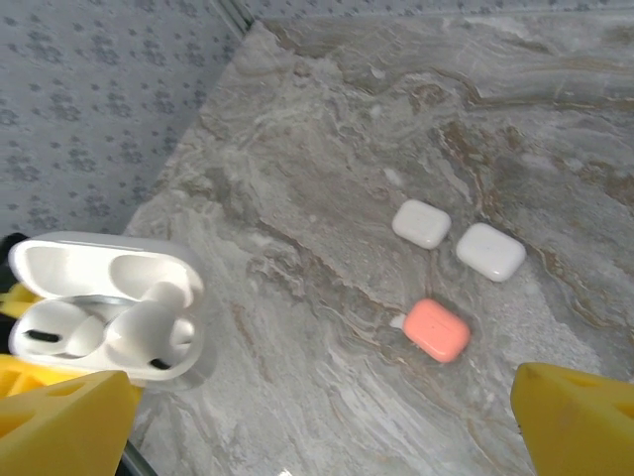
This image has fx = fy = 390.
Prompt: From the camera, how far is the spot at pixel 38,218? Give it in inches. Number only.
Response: 24.7

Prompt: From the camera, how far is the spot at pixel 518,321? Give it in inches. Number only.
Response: 13.8

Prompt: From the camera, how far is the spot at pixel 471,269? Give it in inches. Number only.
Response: 15.3

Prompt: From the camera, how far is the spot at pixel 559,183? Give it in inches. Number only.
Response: 15.0

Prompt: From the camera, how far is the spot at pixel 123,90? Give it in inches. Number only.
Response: 26.4

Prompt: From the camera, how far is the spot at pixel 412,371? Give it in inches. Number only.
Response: 14.8

